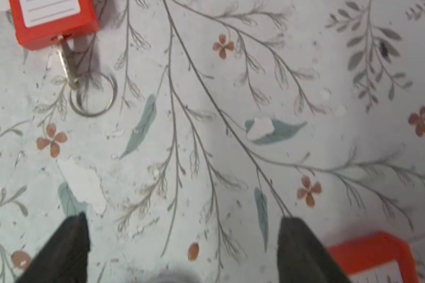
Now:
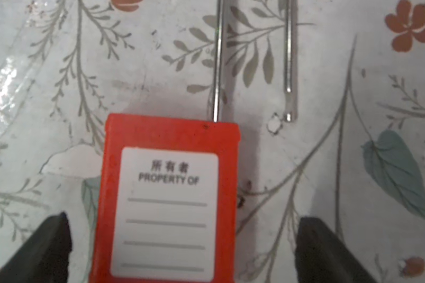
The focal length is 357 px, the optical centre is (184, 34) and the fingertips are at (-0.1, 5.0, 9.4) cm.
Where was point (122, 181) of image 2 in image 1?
out of view
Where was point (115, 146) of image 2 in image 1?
out of view
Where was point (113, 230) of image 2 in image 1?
[20, 6]
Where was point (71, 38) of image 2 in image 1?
out of view
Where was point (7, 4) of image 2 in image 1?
out of view
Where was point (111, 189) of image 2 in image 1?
out of view
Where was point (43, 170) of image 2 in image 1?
out of view
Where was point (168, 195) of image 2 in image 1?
out of view
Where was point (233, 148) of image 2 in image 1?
out of view
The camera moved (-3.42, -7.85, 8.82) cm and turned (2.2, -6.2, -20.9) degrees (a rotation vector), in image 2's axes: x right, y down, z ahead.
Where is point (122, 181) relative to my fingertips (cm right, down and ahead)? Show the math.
In image 1: out of view, so can't triangulate
Depth by eye: about 9.8 cm
Right of the camera: about -1.7 cm
Down from the camera: about 3.8 cm
From the fingertips = (right, down, depth) - fingertips = (-1.7, 3.8, 9.8) - (-0.1, 5.0, 9.4) = (-1.6, -1.2, 0.4) cm
Between the fingers? maybe
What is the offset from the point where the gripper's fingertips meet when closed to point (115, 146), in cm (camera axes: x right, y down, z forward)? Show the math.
In image 1: out of view, so can't triangulate
Depth by eye: about 10.0 cm
Right of the camera = (x - centre x) * depth / focal length = (115 - 184) * 10.0 / 357 = -1.9 cm
Down from the camera = (y - centre y) * depth / focal length = (146 - 34) * 10.0 / 357 = 3.1 cm
From the fingertips = (right, down, depth) - fingertips = (-1.9, 3.1, 10.0) - (-0.1, 5.0, 9.4) = (-1.8, -1.9, 0.6) cm
Between the fingers? maybe
